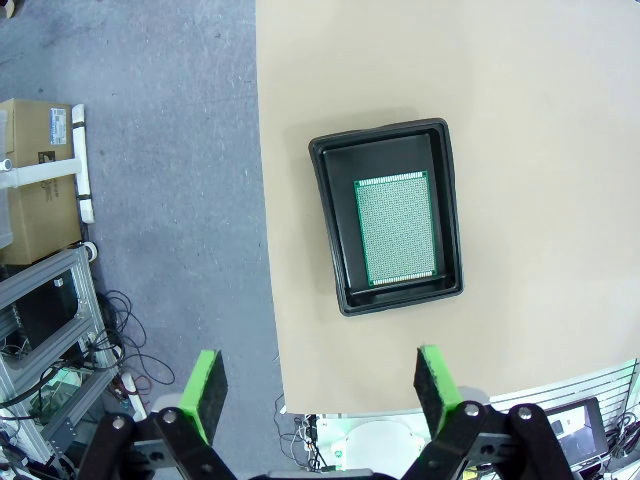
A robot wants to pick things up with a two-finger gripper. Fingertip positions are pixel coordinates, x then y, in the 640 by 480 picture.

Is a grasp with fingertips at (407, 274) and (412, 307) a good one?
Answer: Yes

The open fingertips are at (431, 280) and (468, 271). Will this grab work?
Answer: No

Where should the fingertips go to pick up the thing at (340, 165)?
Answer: [[428, 210], [459, 205]]

